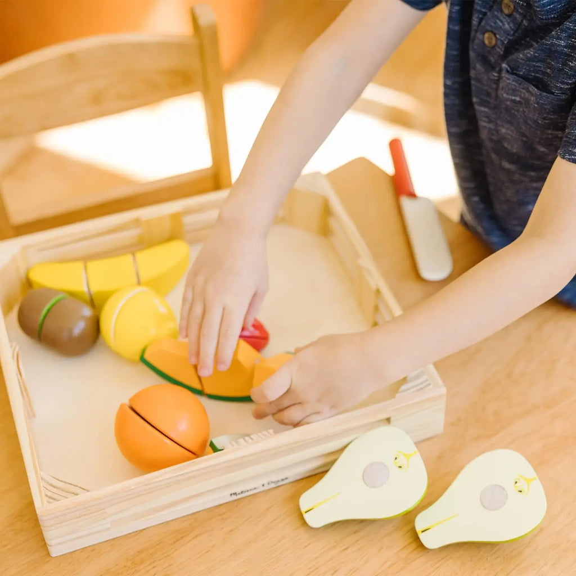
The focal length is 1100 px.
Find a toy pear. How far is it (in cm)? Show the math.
Pixel: (485, 503)
Endpoints: (418, 534), (537, 478)
Size in pixels = √((537 − 418)² + (534 − 478)²) = 132 px
Real size ≈ 8.9 cm
Distance from the camera = focal length × real size / size in pixels = 1100 × 8.9 / 132 = 74.2 cm
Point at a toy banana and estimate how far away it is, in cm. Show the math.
Pixel: (115, 273)
Endpoints: (32, 284), (188, 262)
Size in pixels = √((188 − 32)² + (284 − 262)²) = 158 px
Real size ≈ 12.8 cm
Distance from the camera = focal length × real size / size in pixels = 1100 × 12.8 / 158 = 89.1 cm
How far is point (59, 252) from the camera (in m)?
0.915
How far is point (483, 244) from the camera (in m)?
0.947
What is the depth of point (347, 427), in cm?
76.5
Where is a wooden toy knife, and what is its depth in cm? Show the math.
Pixel: (421, 222)
Endpoints: (390, 140), (441, 279)
Size in pixels = √((441 − 390)² + (279 − 140)²) = 148 px
Real size ≈ 12.7 cm
Distance from the camera = focal length × real size / size in pixels = 1100 × 12.7 / 148 = 94.4 cm
